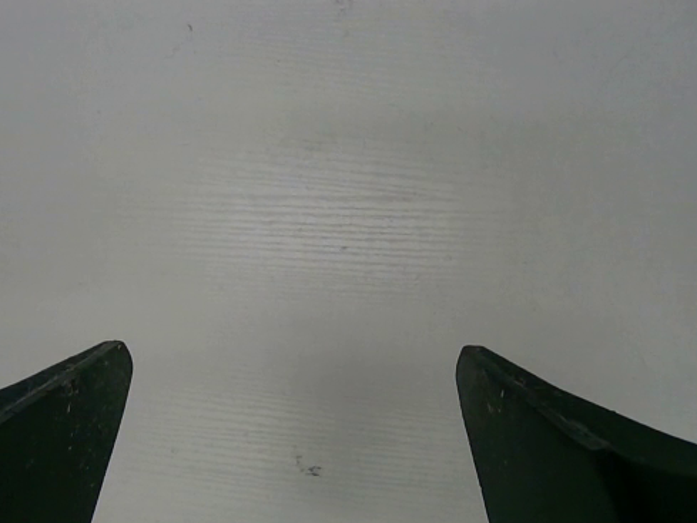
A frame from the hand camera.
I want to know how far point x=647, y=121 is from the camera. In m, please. Estimated at 0.321 m.
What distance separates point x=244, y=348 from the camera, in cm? Roughly 31.8 cm.
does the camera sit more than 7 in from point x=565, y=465 No
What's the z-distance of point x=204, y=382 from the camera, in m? 0.317 m from the camera.
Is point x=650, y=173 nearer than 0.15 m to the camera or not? No
